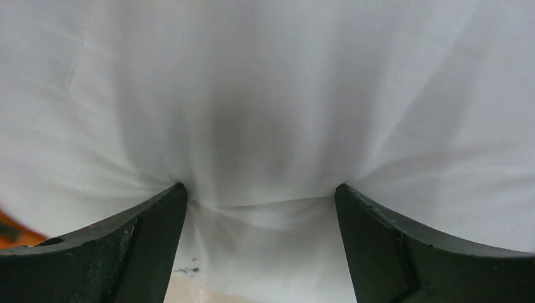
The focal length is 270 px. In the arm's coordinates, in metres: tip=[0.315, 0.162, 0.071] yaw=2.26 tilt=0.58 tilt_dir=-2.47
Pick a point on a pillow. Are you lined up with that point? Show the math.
Pillow: pixel (265, 95)
Where the gripper would land: (260, 190)
Error right in the image ≈ 0.002 m
Error up in the image ≈ 0.053 m
Image right, in the arm's axes = (cos(yaw), sin(yaw)) = (cos(2.26), sin(2.26)) = (-0.636, 0.772)
Image up, in the arm's axes = (-sin(yaw), cos(yaw)) = (-0.772, -0.636)
Move = error right × image right + error up × image up = 0.002 × (-0.636, 0.772) + 0.053 × (-0.772, -0.636) = (-0.042, -0.032) m
New position = tip + move = (0.315, 0.162) + (-0.042, -0.032) = (0.273, 0.130) m
Distance to move = √((-0.042)² + (-0.032)²) = 0.053 m
Lined up (within 0.02 m)? 0.053 ≥ 0.02, so no
